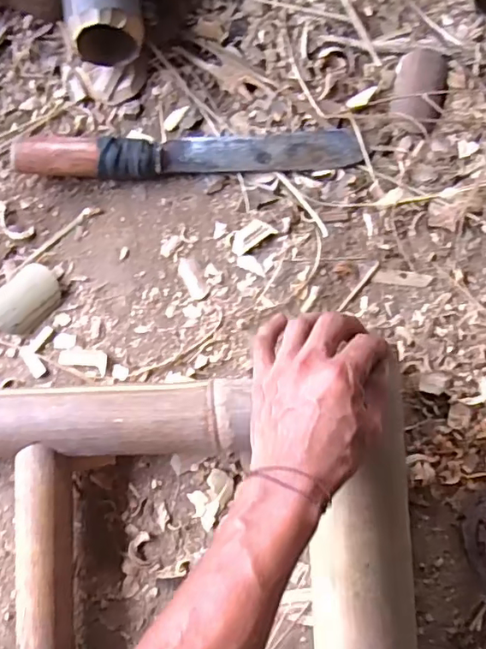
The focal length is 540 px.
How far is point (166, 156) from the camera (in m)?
0.487
